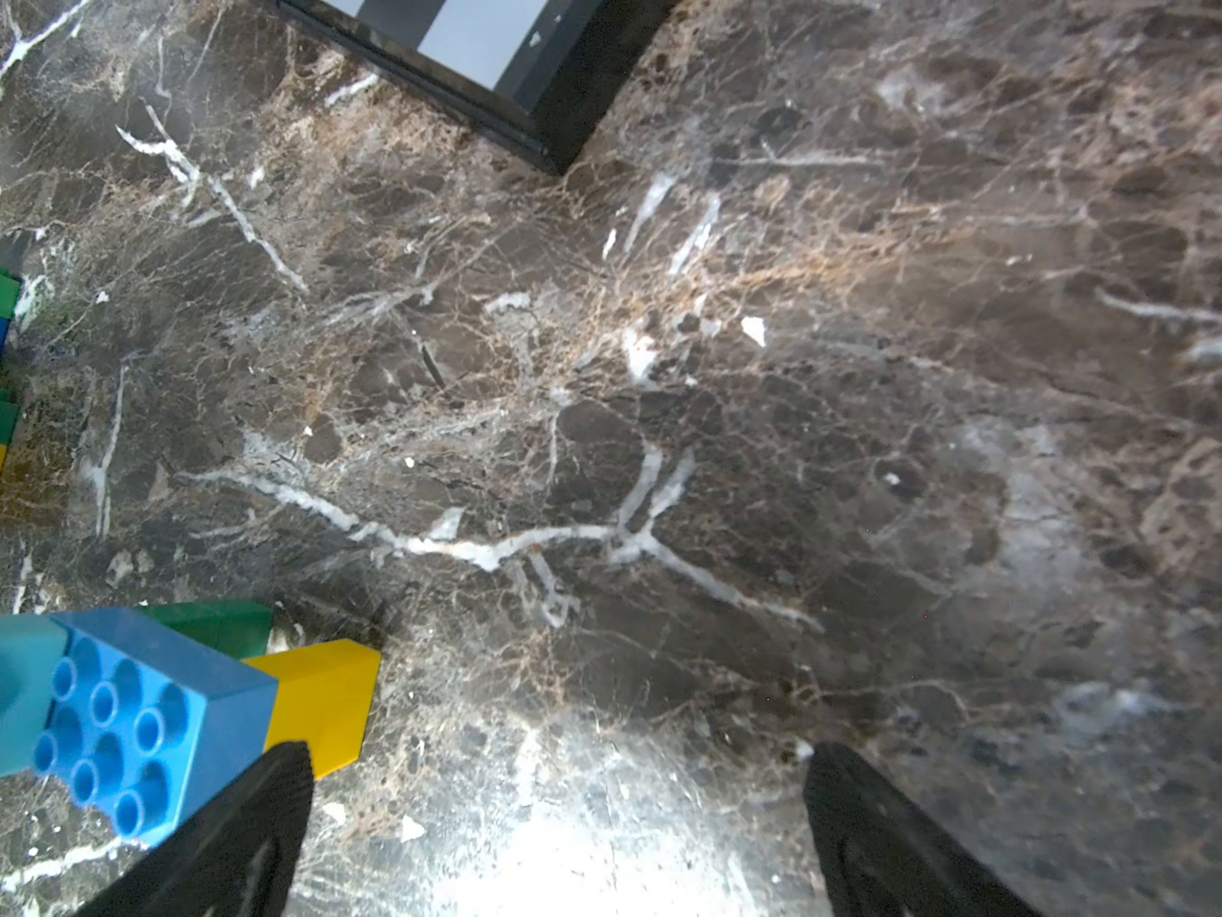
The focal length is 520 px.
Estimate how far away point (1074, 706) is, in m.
0.10
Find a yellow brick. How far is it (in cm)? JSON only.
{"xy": [325, 676], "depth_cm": 14.3}
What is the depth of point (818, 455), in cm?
12.7
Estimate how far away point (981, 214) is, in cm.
12.2
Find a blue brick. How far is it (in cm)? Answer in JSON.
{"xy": [162, 711], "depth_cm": 11.1}
